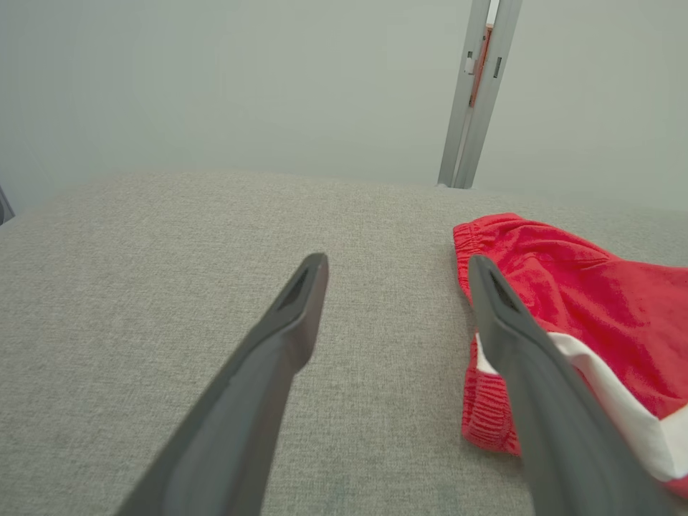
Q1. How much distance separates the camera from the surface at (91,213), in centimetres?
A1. Around 35.3 cm

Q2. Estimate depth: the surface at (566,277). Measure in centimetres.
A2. Around 23.2 cm

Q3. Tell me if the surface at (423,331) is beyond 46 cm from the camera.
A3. No

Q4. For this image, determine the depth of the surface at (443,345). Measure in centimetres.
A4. Around 22.1 cm

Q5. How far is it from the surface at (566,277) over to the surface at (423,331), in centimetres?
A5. Around 11.1 cm

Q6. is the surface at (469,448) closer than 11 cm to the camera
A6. No

